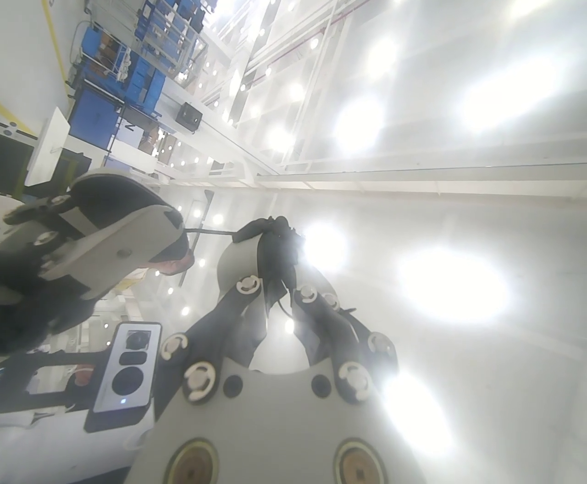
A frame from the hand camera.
how far is it the point at 347,66 to the point at 425,213
(in meters) The segment joining the point at 347,66 and the point at 425,213 has a length of 6.51 m.
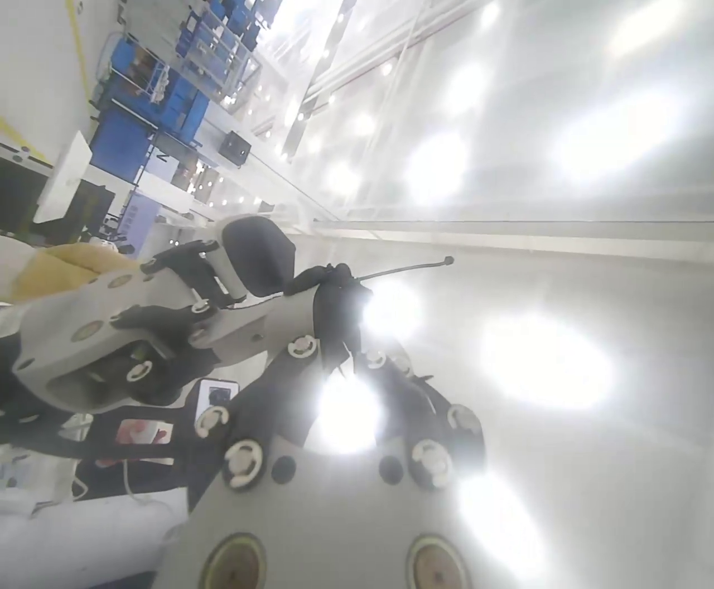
how far is it the point at 390,294 to the point at 230,58
(in meters) The segment joining the point at 390,294 and the point at 230,58 has a length of 6.27 m.
